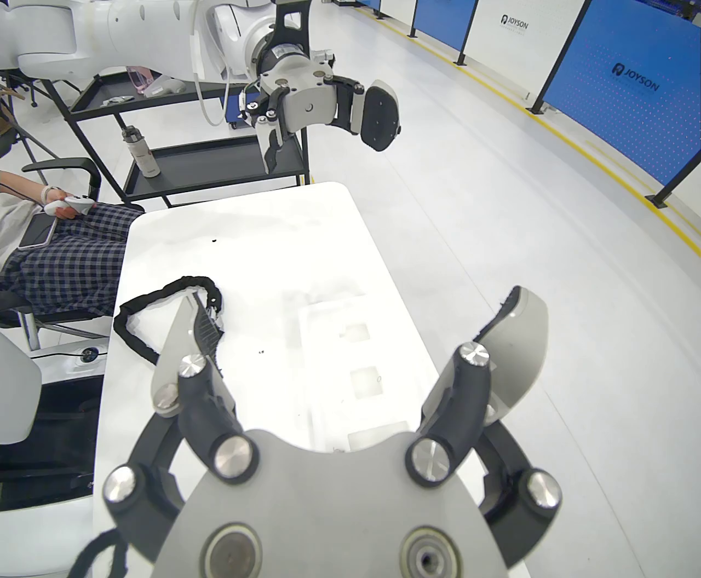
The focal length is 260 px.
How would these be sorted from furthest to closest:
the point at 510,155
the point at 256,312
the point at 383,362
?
the point at 510,155 → the point at 256,312 → the point at 383,362

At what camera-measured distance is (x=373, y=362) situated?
45.4cm

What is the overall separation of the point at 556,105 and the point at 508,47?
0.830 meters

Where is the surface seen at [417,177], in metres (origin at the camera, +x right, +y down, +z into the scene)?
(0.529, -0.711, 1.815)

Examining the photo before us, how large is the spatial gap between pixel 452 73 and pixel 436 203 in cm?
254.4

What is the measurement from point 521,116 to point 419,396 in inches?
123.62

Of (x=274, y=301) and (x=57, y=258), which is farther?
(x=57, y=258)

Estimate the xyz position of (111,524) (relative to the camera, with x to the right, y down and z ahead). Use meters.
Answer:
(-0.333, 0.358, 0.336)

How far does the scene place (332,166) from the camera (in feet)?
6.174

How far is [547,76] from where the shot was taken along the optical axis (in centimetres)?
222.7

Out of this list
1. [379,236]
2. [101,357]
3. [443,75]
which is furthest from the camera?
[443,75]

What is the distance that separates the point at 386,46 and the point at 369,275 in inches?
173.39

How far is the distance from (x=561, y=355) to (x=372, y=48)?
164.46 inches

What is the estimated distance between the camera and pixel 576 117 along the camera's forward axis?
2148 millimetres

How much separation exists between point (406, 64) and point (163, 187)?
11.298ft

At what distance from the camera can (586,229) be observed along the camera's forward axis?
1.541 meters

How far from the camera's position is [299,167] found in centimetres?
114.3

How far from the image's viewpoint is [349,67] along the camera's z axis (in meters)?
2.988

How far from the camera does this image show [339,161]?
6.280ft

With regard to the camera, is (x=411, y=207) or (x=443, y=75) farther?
(x=443, y=75)

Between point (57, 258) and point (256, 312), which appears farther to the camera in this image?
point (57, 258)

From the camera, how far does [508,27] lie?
2372 millimetres

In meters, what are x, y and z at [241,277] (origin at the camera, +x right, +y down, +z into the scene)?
(-0.224, -0.002, 0.585)
